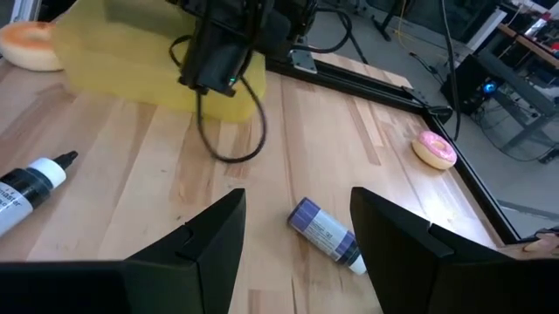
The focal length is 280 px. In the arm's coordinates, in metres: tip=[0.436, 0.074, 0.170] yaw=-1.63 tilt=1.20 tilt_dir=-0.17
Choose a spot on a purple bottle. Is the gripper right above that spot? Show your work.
Purple bottle: at (325, 230)
Where the gripper would land: below the image
Offset right in the image ≈ 0.084 m
Offset up in the image ≈ 0.097 m
Image right, in the arm's axes = (cos(yaw), sin(yaw)) = (cos(-1.63), sin(-1.63)) = (-0.059, -0.998)
Image up, in the arm's axes = (-sin(yaw), cos(yaw)) = (0.998, -0.059)
Move = offset right × image right + offset up × image up = 0.084 × (-0.059, -0.998) + 0.097 × (0.998, -0.059) = (0.092, -0.090) m
Target = tip + move = (0.436, 0.074) + (0.092, -0.090) = (0.528, -0.016) m
Distance to move = √(0.092² + (-0.090)²) = 0.129 m
Lined up (within 0.02 m)? 0.129 ≥ 0.02, so no
